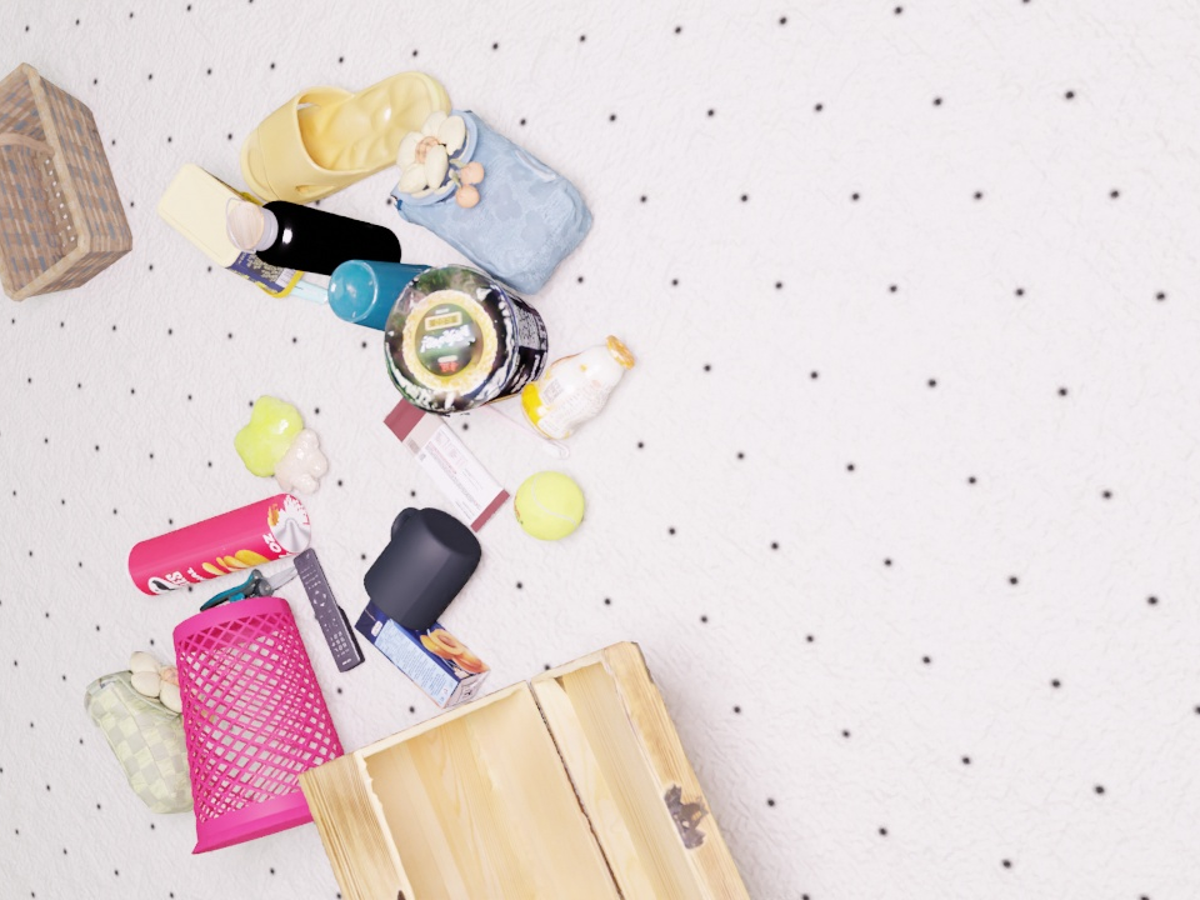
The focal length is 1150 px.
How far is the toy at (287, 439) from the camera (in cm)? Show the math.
Opposite edges: (242, 427), (326, 473)
Actual span ≈ 10.4 cm
Apparent span = √((326 - 242)² + (473 - 427)²) = 96 px
Depth = focal length · actual span / apparent span = 1150 · 10.4 / 96 = 124.6 cm
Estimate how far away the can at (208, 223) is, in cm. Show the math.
Opposite edges: (170, 182), (296, 285)
Actual span ≈ 17.2 cm
Apparent span = √((296 - 170)² + (285 - 182)²) = 163 px
Depth = focal length · actual span / apparent span = 1150 · 17.2 / 163 = 121.3 cm
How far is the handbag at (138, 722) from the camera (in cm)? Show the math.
Opposite edges: (134, 651), (154, 813)
Actual span ≈ 18.6 cm
Apparent span = √((154 - 134)² + (813 - 651)²) = 163 px
Depth = focal length · actual span / apparent span = 1150 · 18.6 / 163 = 131.2 cm
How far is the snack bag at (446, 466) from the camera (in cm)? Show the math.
Opposite edges: (395, 405), (492, 516)
Actual span ≈ 14.8 cm
Apparent span = √((492 - 395)² + (516 - 405)²) = 147 px
Depth = focal length · actual span / apparent span = 1150 · 14.8 / 147 = 115.8 cm
